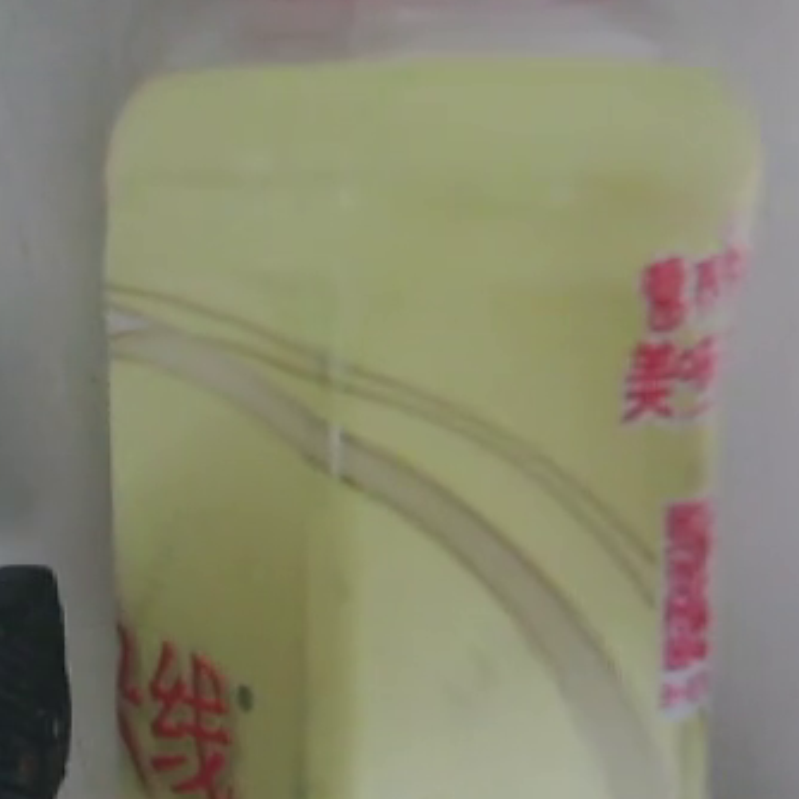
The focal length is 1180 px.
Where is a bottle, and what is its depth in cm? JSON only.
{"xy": [431, 199], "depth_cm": 9.1}
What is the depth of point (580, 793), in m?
0.10
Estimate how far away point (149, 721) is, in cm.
11.3
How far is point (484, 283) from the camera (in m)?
0.09
